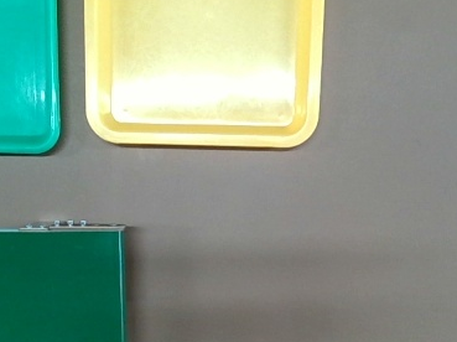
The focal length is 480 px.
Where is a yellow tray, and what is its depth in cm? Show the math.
Position in the image: (206, 19)
Endpoints: (86, 39), (321, 39)
Apparent span = 321 − 86 = 235 px
Physical span ≈ 26.3 cm
Distance from the camera = focal length × physical span ÷ apparent span = 480 × 26.3 ÷ 235 = 53.7 cm
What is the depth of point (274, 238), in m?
0.591
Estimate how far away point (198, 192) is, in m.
0.583
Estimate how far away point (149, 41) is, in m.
0.556
